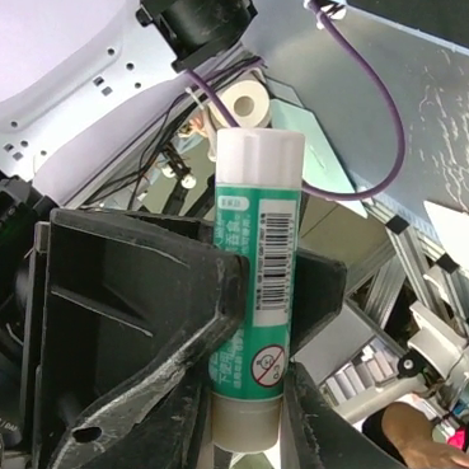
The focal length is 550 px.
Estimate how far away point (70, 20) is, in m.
0.71
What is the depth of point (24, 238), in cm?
28.6
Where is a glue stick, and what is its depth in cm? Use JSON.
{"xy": [259, 153], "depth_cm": 11.0}
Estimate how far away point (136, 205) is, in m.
0.90
